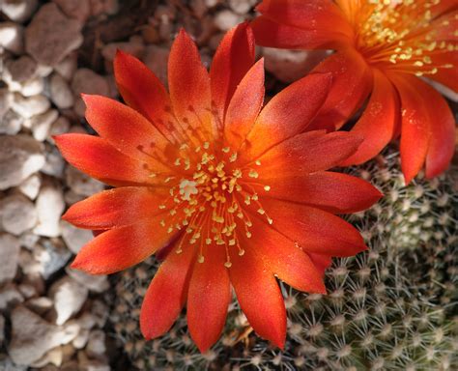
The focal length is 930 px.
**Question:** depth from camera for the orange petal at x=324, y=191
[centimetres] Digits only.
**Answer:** 13.0

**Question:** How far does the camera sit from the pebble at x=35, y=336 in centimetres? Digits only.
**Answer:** 15.0

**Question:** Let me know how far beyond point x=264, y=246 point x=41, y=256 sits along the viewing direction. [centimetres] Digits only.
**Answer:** 2.4

